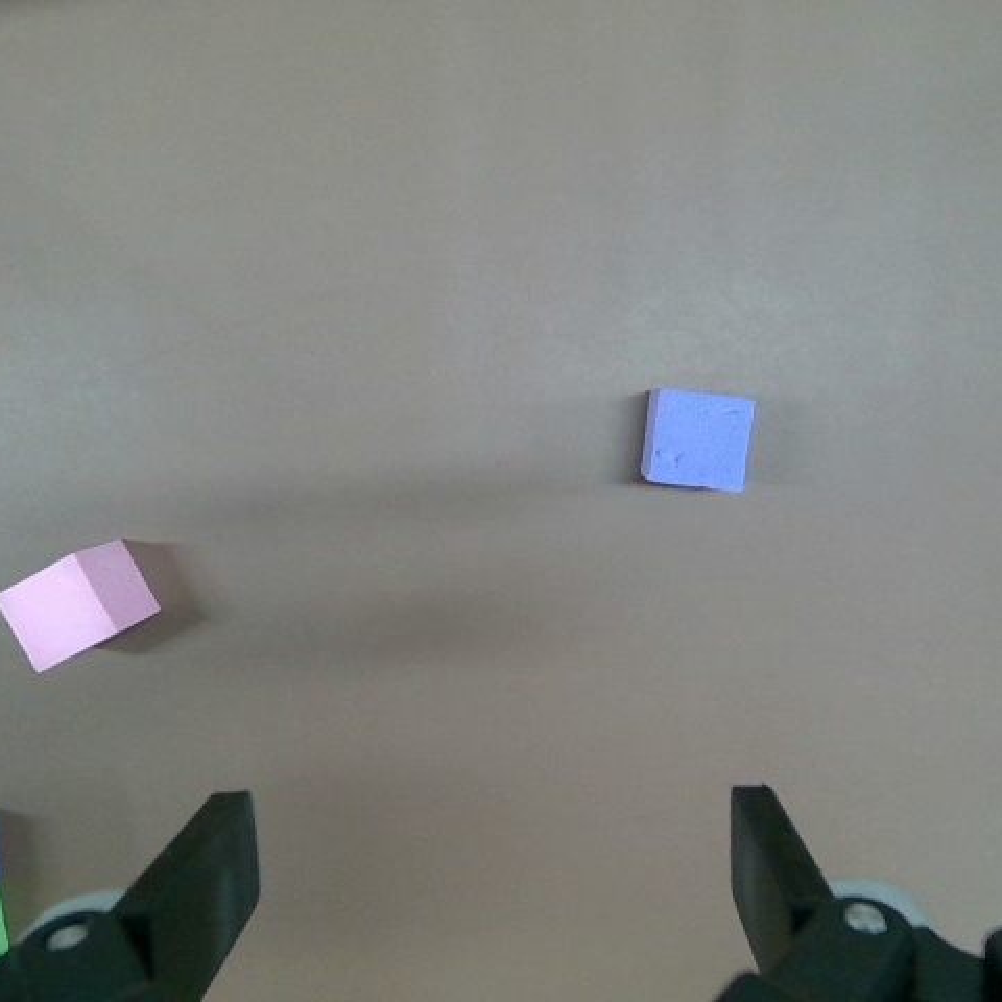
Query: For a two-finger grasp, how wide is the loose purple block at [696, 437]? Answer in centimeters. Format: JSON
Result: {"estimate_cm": 6.6}
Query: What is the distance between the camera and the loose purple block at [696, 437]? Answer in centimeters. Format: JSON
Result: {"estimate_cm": 50.2}
